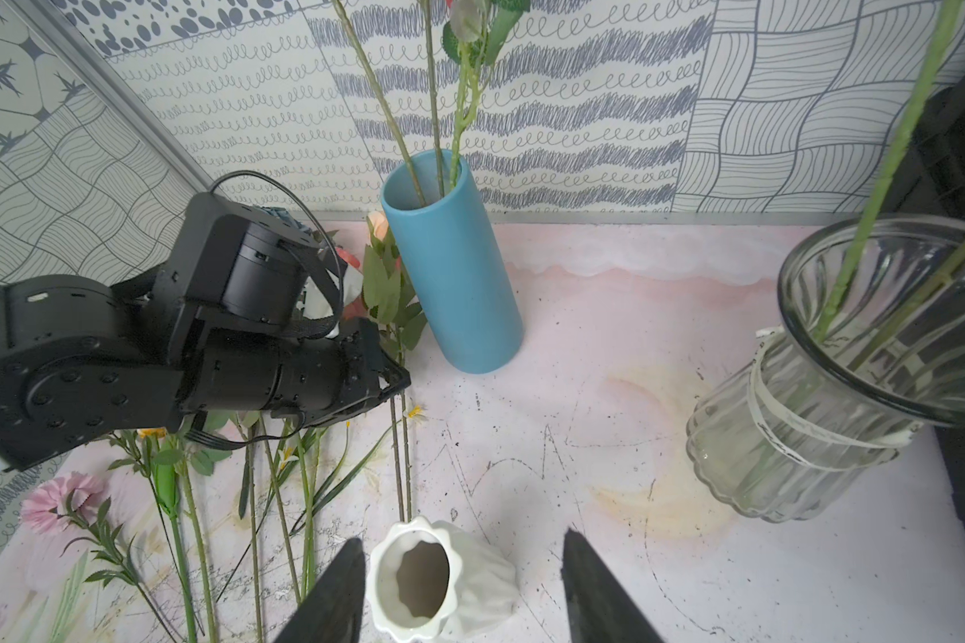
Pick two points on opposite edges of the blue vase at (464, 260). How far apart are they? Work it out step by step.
True size ≈ 7.8 cm
Edges: (412, 281), (498, 248)
Size in the image = √((498 - 412)² + (281 - 248)²) = 92 px
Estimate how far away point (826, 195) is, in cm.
42.8
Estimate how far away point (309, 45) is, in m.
0.47
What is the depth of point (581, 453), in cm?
37.0
